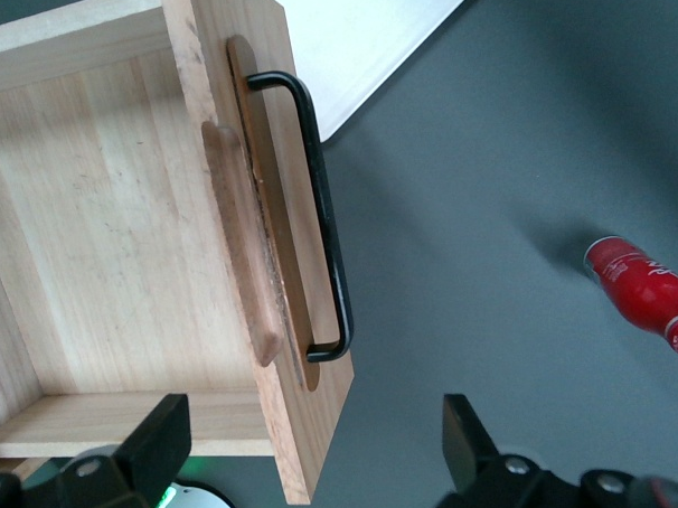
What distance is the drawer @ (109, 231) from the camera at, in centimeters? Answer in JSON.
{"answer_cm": 34.3}
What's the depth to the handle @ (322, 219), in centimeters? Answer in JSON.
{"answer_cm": 23.7}
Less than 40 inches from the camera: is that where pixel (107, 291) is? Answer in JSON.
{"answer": true}
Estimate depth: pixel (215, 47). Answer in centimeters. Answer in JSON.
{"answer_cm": 20.4}
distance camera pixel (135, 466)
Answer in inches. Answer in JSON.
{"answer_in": 4.2}
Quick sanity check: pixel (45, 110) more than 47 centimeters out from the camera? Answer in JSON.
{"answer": false}
